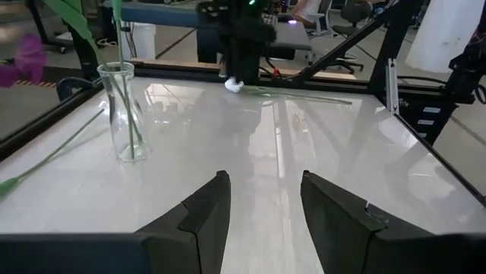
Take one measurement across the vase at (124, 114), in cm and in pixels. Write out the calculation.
Actual size ≈ 15.3 cm
Opposite edges: (114, 62), (134, 160)
Size in pixels = √((134 − 114)² + (160 − 62)²) = 100 px
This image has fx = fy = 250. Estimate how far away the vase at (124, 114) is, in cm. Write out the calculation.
Depth = focal length × actual size / size in pixels = 250 × 15.3 / 100 = 38.2 cm
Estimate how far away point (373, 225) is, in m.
0.061
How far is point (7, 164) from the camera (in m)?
0.370
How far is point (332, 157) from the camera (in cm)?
43.9
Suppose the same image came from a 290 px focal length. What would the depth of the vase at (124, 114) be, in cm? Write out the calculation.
Depth = focal length × actual size / size in pixels = 290 × 15.3 / 100 = 44.4 cm
